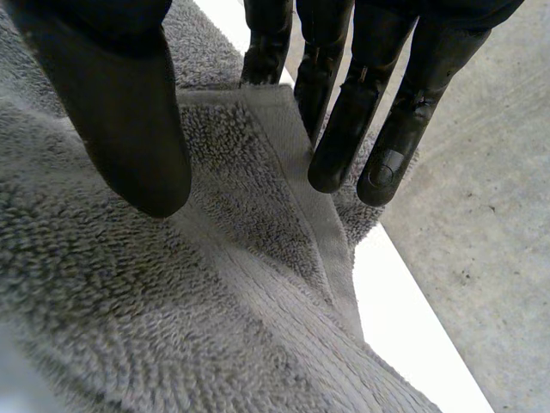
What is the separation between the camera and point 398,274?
0.538 meters

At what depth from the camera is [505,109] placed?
0.546 meters

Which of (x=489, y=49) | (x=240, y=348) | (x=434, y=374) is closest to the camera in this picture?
(x=240, y=348)

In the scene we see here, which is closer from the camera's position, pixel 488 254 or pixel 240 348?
pixel 240 348

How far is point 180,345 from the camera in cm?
8.0

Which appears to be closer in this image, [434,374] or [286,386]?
[286,386]

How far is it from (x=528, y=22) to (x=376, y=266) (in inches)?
18.36

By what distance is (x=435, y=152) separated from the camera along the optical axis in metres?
0.595

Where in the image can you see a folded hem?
[318,232]

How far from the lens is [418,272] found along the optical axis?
58.6 centimetres

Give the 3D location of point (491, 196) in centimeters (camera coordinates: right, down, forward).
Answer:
(35.5, -1.1, 54.2)

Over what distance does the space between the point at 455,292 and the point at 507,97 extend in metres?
0.330

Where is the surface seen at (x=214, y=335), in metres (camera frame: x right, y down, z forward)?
(-0.015, 0.035, 0.090)

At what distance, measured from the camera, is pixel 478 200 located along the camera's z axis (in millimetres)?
552

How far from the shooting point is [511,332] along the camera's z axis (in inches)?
20.07

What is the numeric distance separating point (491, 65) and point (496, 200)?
0.229m

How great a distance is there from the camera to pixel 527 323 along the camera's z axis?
1.643ft

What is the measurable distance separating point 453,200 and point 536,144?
145 millimetres
